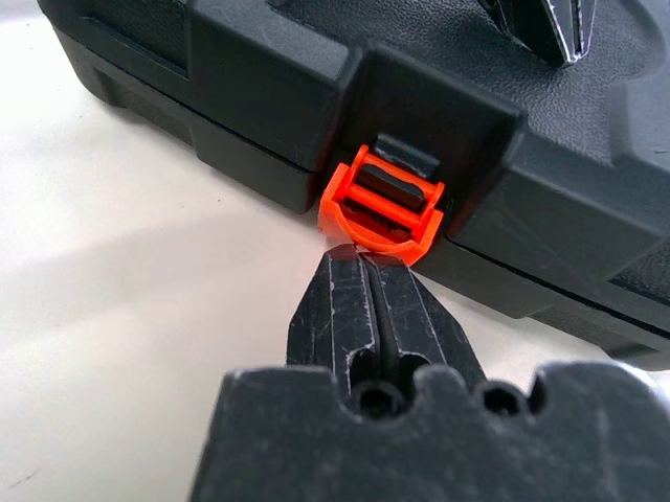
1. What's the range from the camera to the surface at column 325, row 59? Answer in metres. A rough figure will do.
It's roughly 0.08 metres from the lens.
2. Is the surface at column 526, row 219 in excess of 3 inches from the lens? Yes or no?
yes
